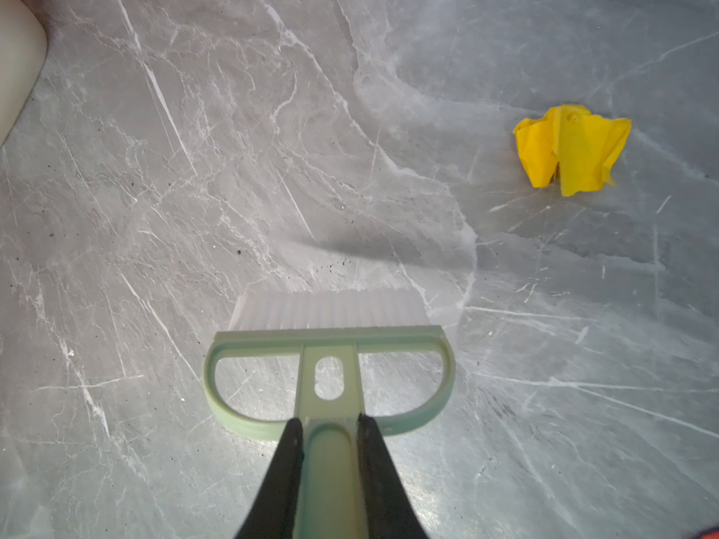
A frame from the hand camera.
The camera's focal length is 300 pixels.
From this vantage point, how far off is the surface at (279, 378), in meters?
~0.228 m
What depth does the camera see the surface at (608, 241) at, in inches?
~7.7 in
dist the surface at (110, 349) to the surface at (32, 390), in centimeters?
~10.9 cm
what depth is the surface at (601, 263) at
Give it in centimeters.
~19.6 cm
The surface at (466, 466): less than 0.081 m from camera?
no
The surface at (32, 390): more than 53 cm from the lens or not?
no
